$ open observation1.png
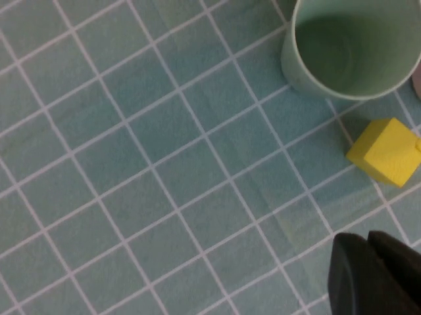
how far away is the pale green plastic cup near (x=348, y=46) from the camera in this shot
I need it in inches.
12.3
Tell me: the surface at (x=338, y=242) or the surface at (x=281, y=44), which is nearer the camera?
surface at (x=338, y=242)
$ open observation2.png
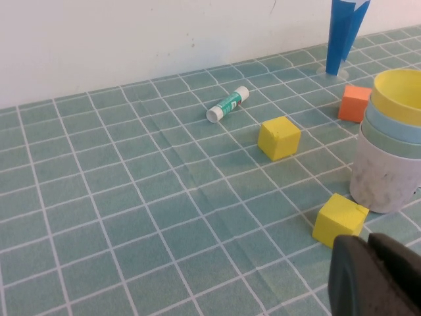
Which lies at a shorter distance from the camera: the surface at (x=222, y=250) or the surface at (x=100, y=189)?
surface at (x=222, y=250)
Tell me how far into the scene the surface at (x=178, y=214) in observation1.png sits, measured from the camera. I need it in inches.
12.4
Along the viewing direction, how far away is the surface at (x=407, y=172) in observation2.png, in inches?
14.4
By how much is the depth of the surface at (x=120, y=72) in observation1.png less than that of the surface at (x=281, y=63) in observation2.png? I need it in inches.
14.9
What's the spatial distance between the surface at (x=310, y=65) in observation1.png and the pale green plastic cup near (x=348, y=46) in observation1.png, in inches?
1.3
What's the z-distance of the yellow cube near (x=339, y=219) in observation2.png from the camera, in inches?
14.4
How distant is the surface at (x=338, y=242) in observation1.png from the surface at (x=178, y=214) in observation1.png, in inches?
8.4
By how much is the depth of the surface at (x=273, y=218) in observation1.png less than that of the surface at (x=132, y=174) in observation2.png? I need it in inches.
5.4
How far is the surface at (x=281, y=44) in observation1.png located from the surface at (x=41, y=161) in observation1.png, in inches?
8.2
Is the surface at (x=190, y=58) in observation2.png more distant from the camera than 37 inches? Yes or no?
No
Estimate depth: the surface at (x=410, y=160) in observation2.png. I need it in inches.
14.0
